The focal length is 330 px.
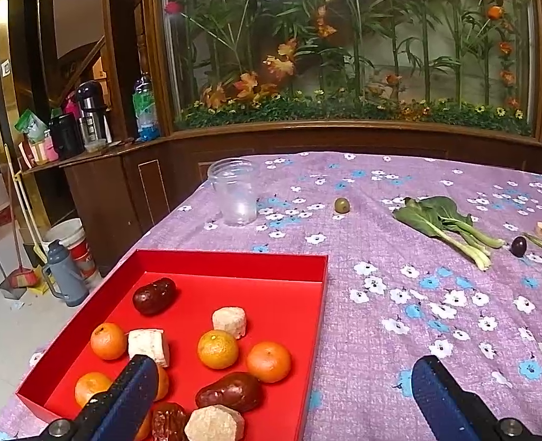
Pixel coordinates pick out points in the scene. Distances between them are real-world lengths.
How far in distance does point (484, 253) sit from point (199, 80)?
1440 mm

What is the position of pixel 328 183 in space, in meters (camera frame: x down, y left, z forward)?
(-0.070, -0.106, 0.601)

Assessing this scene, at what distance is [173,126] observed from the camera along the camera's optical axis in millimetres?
1500

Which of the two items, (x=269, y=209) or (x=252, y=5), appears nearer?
(x=269, y=209)

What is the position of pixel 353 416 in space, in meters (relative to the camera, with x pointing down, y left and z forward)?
(0.136, -0.058, 0.193)

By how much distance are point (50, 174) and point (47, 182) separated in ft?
0.187

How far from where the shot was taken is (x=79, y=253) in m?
1.651

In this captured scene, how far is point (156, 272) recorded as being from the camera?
0.386 meters

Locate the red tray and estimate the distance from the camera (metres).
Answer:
(233, 265), 0.354 metres

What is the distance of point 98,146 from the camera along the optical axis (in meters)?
1.486

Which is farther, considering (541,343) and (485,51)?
(485,51)

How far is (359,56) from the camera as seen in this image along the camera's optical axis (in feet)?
4.126

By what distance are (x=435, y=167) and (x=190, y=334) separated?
0.616 metres

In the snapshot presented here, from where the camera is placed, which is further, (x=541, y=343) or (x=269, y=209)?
(x=269, y=209)

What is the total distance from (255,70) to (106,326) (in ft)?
4.356

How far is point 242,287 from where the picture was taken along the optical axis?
34.4cm

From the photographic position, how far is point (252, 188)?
1.565 ft

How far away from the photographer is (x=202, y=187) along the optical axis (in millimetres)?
634
